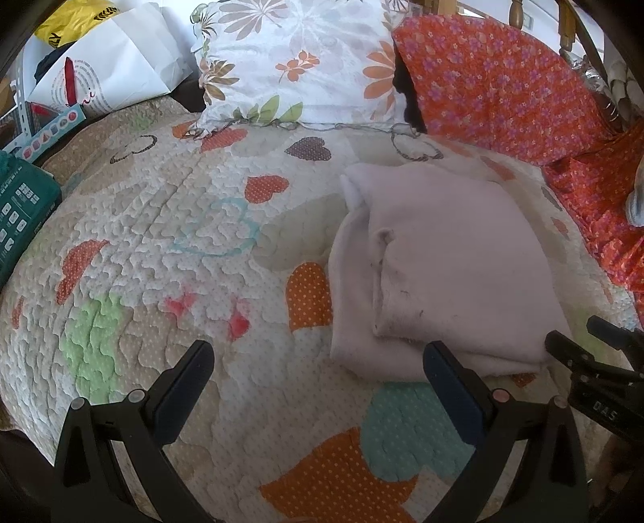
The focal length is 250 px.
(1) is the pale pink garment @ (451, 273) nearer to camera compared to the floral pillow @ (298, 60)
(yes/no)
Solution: yes
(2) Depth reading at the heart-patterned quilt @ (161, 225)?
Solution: 9.3 inches or so.
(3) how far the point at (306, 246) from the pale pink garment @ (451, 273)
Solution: It comes to 5.1 inches.
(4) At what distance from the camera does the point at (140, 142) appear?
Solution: Its depth is about 14.3 inches.
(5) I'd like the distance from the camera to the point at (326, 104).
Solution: It's about 15.0 inches away.
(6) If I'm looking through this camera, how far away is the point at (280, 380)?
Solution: Roughly 5.8 inches.
